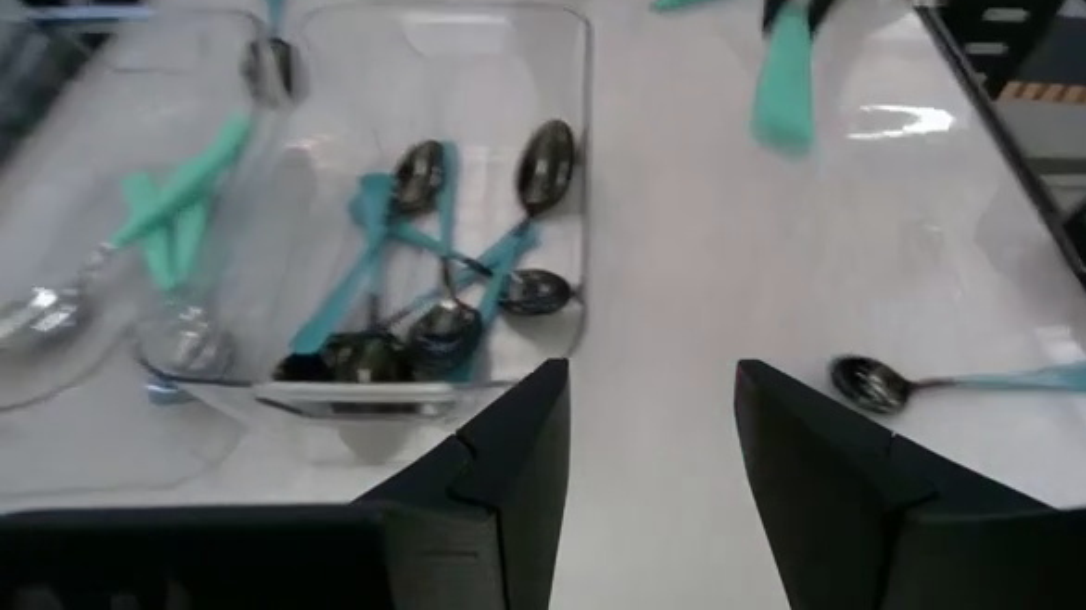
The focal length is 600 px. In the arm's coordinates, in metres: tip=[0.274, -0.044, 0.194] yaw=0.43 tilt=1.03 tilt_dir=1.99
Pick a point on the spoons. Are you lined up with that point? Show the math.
Spoons: pixel (957, 382)
Going straight down, the gripper lands at: (618, 602)
Gap right in the image: about 0.185 m
Gap up in the image: about 0.106 m
Image right, in the arm's axes = (cos(yaw), sin(yaw)) = (cos(0.43), sin(0.43)) = (0.909, 0.417)
Image up, in the arm's axes = (-sin(yaw), cos(yaw)) = (-0.417, 0.909)
Move = gap right * image right + gap up * image up = 0.185 * (0.909, 0.417) + 0.106 * (-0.417, 0.909) = (0.124, 0.173) m
New position = tip + move = (0.274, -0.044) + (0.124, 0.173) = (0.398, 0.129) m
Distance to move = sqrt(0.124^2 + 0.173^2) = 0.213 m
Lined up (within 0.02 m)? 0.213 >= 0.02, so no
